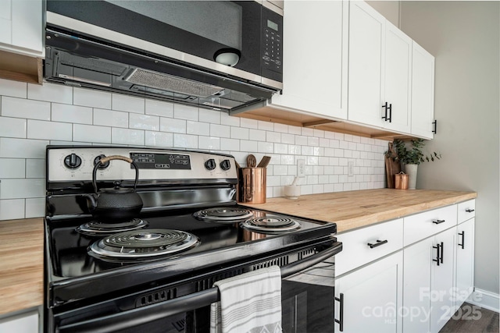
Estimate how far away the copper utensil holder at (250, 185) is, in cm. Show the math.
Edge pixels: (251, 167), (251, 204)
Physical size ≈ 19.4 cm
Size in the image = 204 - 167 = 37 px
Focal length ≈ 270 px
Depth = focal length × physical size / size in the image = 270 × 19.4 / 37 = 141.6 cm
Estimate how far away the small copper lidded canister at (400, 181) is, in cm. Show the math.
Edge pixels: (401, 172), (401, 189)
Physical size ≈ 16.4 cm
Size in the image = 189 - 172 = 17 px
Depth = focal length × physical size / size in the image = 270 × 16.4 / 17 = 260.5 cm
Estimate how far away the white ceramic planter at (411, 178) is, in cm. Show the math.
Edge pixels: (411, 163), (411, 189)
Physical size ≈ 24.9 cm
Size in the image = 189 - 163 = 26 px
Depth = focal length × physical size / size in the image = 270 × 24.9 / 26 = 258.6 cm
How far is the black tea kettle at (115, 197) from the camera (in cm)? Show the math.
Edge pixels: (114, 155), (114, 222)
Physical size ≈ 21.7 cm
Size in the image = 222 - 155 = 67 px
Depth = focal length × physical size / size in the image = 270 × 21.7 / 67 = 87.4 cm
